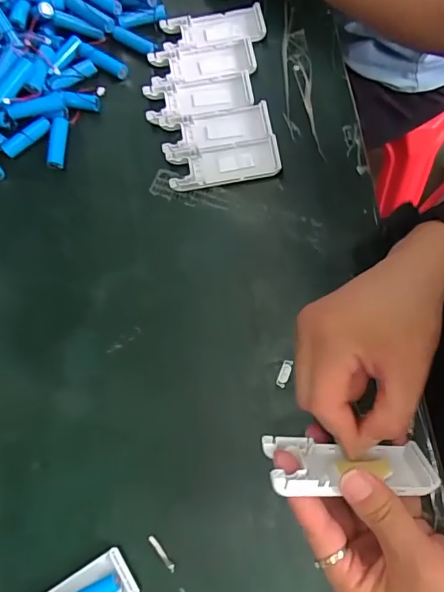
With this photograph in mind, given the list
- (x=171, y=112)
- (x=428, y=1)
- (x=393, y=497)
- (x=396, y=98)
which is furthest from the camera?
(x=396, y=98)

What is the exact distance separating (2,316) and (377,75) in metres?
0.561

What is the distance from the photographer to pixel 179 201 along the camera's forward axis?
0.468 m

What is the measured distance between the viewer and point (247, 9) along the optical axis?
0.511 meters

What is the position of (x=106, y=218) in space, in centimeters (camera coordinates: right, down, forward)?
(-10.1, -7.2, 47.5)

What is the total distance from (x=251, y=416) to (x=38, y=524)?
0.609 feet

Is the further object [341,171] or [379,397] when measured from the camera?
[341,171]

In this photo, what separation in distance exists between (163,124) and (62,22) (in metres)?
0.157

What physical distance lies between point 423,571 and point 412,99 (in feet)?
2.145

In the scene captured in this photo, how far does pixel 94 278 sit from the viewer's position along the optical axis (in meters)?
0.458

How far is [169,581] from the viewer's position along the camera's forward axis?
364 millimetres

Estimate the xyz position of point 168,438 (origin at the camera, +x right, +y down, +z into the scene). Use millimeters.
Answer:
(-40, 120, 403)

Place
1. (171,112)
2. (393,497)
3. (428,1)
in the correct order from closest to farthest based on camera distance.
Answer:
1. (393,497)
2. (428,1)
3. (171,112)

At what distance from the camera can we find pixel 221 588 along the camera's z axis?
0.358 meters

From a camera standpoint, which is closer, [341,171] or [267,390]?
[267,390]

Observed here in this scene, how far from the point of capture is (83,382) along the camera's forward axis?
0.429 m

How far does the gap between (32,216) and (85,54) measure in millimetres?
176

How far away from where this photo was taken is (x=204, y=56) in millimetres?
508

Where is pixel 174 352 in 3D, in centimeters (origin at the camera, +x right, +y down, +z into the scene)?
(-3.6, 5.0, 42.5)

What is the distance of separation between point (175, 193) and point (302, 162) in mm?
126

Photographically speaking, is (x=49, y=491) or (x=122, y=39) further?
(x=122, y=39)

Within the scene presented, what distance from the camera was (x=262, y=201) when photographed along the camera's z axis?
45.5 centimetres

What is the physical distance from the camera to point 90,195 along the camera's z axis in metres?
0.485
